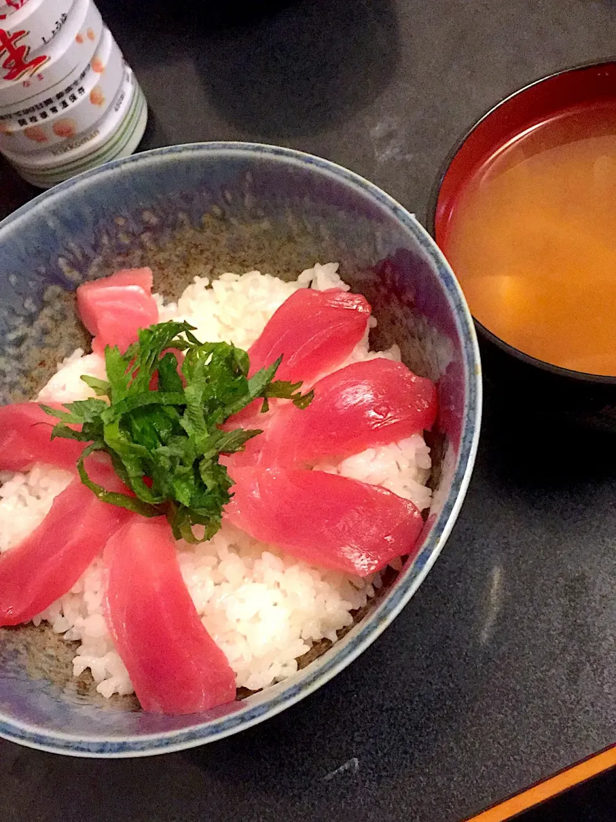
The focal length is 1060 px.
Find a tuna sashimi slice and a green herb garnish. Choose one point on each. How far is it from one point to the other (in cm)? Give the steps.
Tuna sashimi slice: pixel (161, 624), depth ≈ 33.2 cm
Green herb garnish: pixel (172, 423), depth ≈ 35.6 cm
Difference in the image plane ≈ 6.2 cm
Depth difference = 35.6 - 33.2 = 2.4 cm
Distance = sqrt(difference in the image plane^2 + depth difference^2) = sqrt(6.2^2 + 2.4^2) = 6.6 cm
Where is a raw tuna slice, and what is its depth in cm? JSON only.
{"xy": [323, 517], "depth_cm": 34.0}
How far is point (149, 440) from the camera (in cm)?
35.2
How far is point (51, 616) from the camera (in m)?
0.364
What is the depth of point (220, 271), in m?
0.419
